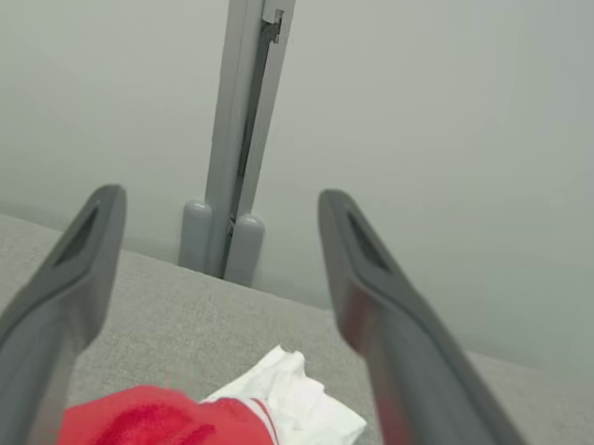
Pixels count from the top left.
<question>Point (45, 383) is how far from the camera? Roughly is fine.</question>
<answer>approx. 6 cm</answer>
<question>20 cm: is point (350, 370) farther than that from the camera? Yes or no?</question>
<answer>yes</answer>
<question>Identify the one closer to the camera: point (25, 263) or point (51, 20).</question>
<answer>point (25, 263)</answer>
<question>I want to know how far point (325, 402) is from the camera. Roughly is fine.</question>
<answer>approx. 30 cm</answer>
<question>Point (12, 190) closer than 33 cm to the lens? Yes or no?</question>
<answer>no</answer>
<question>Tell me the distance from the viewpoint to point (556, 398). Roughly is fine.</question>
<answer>approx. 38 cm</answer>
